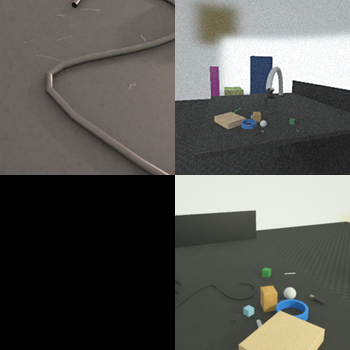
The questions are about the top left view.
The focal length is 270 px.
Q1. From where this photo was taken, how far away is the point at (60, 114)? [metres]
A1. 0.186 m

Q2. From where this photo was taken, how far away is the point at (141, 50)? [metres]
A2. 0.236 m

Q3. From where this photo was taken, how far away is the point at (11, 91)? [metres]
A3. 0.197 m

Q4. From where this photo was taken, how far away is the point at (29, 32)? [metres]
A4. 0.247 m

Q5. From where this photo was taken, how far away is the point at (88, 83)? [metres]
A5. 0.208 m

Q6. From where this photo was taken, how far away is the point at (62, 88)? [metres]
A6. 0.202 m

